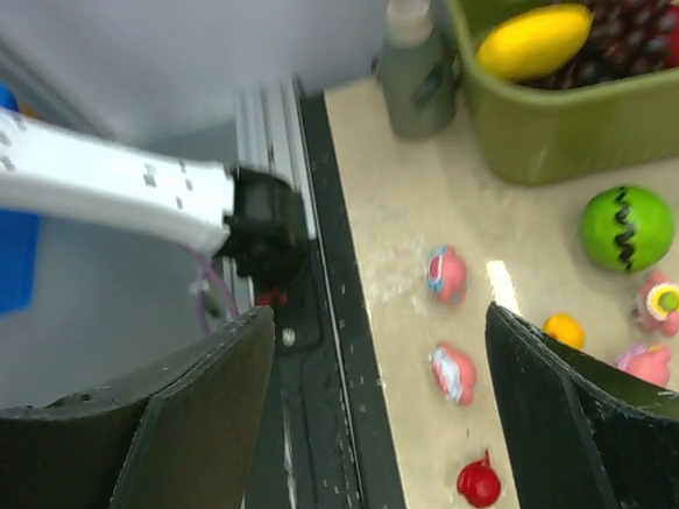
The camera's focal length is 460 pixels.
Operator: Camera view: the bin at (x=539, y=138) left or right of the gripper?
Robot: right
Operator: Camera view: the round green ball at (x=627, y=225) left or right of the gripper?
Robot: right
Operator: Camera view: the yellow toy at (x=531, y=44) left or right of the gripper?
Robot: right
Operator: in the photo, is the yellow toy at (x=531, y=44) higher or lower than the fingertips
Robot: higher
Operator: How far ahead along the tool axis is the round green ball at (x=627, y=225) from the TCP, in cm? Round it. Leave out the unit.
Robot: 20
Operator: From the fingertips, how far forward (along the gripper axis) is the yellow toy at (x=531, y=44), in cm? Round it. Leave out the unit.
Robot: 36
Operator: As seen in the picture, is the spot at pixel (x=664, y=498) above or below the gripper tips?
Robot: below
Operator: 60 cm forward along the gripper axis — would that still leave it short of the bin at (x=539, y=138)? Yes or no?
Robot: no
